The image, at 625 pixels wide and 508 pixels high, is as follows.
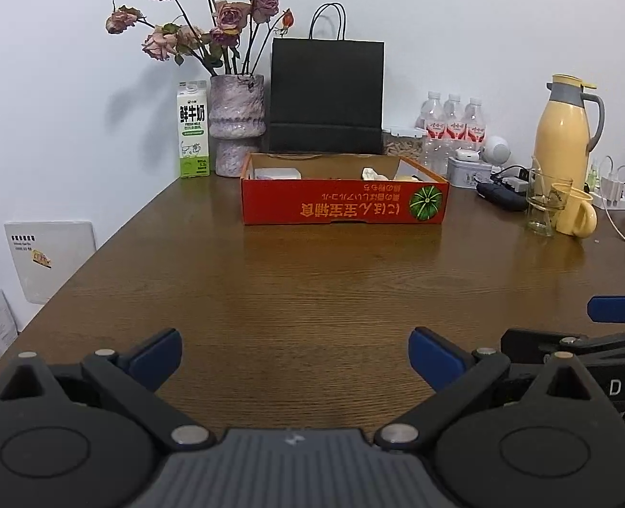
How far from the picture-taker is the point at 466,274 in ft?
1.323

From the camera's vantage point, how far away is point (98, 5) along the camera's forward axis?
2.158 feet

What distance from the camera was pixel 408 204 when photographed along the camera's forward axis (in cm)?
52.8

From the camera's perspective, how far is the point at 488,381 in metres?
0.078

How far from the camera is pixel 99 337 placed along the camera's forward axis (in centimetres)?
27.2

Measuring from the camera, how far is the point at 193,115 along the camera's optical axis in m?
0.732

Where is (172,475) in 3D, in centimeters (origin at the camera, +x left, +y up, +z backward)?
(2.2, -3.6, -4.6)

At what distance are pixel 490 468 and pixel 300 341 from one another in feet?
0.819

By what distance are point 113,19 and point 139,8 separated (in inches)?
8.83

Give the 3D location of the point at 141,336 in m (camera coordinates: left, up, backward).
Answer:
(0.148, -0.073, -0.281)

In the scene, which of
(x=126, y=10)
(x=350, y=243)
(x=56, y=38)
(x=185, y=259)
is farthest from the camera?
(x=56, y=38)

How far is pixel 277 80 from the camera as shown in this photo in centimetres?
70.1

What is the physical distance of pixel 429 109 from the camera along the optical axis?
81.0cm

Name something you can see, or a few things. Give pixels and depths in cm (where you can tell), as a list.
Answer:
- green-and-white milk carton (193, 129): 74.6 cm
- red cardboard box (344, 201): 51.4 cm
- yellow mug (579, 211): 51.1 cm
- clear glass (544, 204)
- wooden table (299, 296): 35.3 cm
- black paper bag (326, 97): 71.9 cm

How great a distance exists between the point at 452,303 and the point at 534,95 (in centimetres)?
83.7

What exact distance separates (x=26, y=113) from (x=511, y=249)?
126.9 cm

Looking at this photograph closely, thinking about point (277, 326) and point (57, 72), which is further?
point (57, 72)

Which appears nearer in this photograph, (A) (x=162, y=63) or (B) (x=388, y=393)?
(B) (x=388, y=393)
